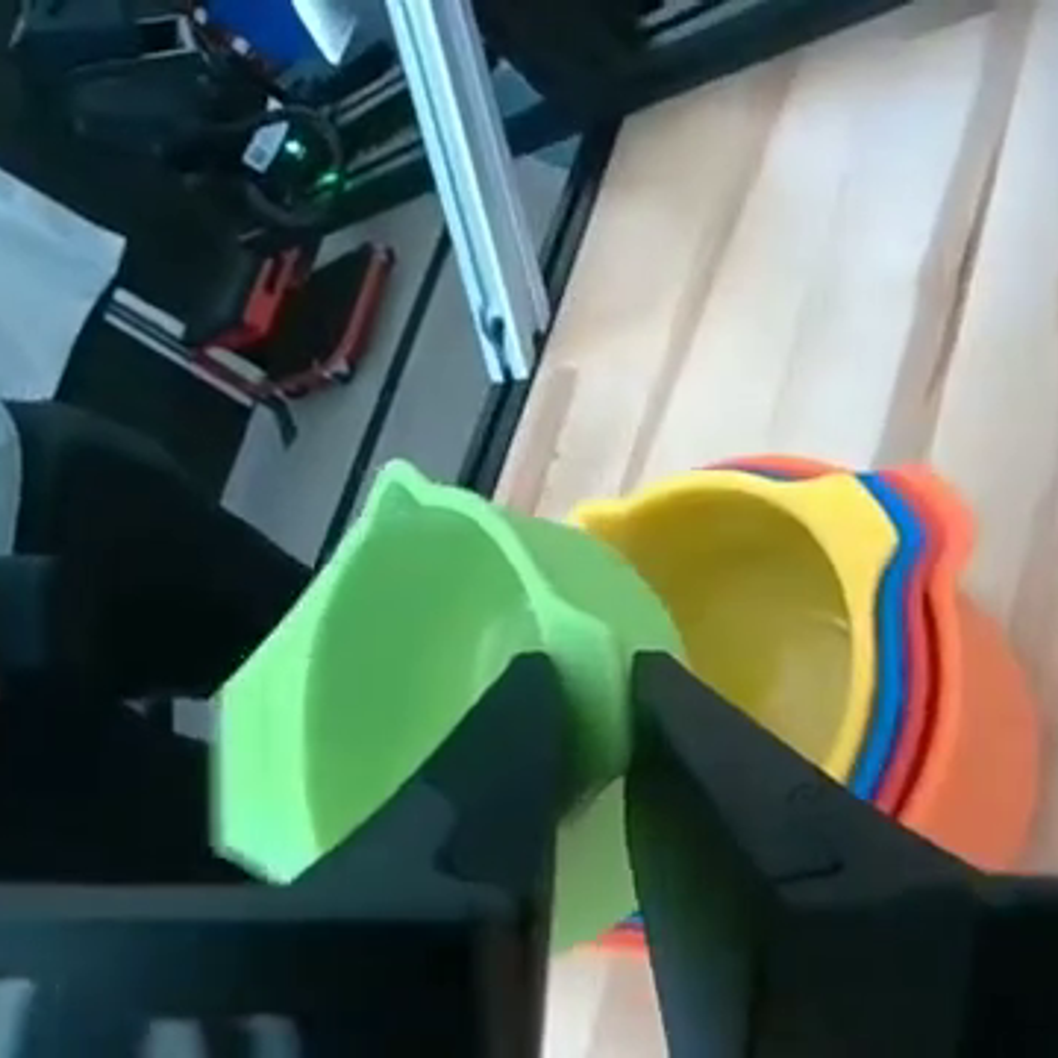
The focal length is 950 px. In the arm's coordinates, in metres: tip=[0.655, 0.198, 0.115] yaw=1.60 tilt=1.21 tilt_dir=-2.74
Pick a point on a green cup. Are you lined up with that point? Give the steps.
Green cup: pixel (462, 586)
Spot straight below the gripper: (947, 905)
Offset right in the image ≈ -0.016 m
Offset up in the image ≈ 0.022 m
Image right, in the arm's axes = (cos(yaw), sin(yaw)) = (cos(1.60), sin(1.60)) = (-0.029, 1.000)
Image up, in the arm's axes = (-sin(yaw), cos(yaw)) = (-1.000, -0.029)
Move = offset right * image right + offset up * image up = -0.016 * (-0.029, 1.000) + 0.022 * (-1.000, -0.029) = (-0.022, -0.017) m
Goal = tip + move = (0.655, 0.198) + (-0.022, -0.017) = (0.633, 0.181) m
Length of the move = sqrt((-0.022)^2 + (-0.017)^2) = 0.028 m
Lined up (within 0.02 m)? 0.028 >= 0.02, so no
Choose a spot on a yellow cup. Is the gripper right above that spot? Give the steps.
Yellow cup: pixel (762, 553)
Spot straight below the gripper: (947, 905)
Offset right in the image ≈ 0.004 m
Offset up in the image ≈ 0.046 m
Image right, in the arm's axes = (cos(yaw), sin(yaw)) = (cos(1.60), sin(1.60)) = (-0.029, 1.000)
Image up, in the arm's axes = (-sin(yaw), cos(yaw)) = (-1.000, -0.029)
Move = offset right * image right + offset up * image up = 0.004 * (-0.029, 1.000) + 0.046 * (-1.000, -0.029) = (-0.046, 0.003) m
Goal = tip + move = (0.655, 0.198) + (-0.046, 0.003) = (0.609, 0.201) m
Length of the move = sqrt((-0.046)^2 + 0.003^2) = 0.046 m
Lined up (within 0.02 m)? 0.046 >= 0.02, so no
